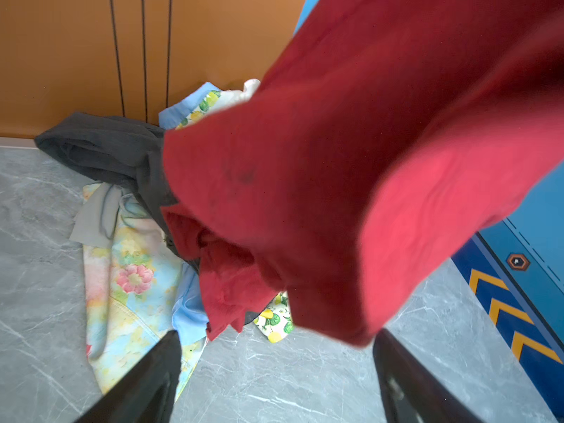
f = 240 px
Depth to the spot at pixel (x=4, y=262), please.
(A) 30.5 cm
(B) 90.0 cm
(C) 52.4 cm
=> (A)
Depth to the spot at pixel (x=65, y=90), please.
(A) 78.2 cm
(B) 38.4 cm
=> (B)
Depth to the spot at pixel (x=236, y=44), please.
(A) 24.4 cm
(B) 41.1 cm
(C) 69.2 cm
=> (B)
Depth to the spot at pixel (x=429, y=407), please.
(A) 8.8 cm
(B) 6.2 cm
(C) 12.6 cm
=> (B)
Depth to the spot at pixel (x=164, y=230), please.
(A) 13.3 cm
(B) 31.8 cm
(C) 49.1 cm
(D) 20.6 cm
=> (B)
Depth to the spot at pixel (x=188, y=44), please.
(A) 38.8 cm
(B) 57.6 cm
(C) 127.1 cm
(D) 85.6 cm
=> (A)
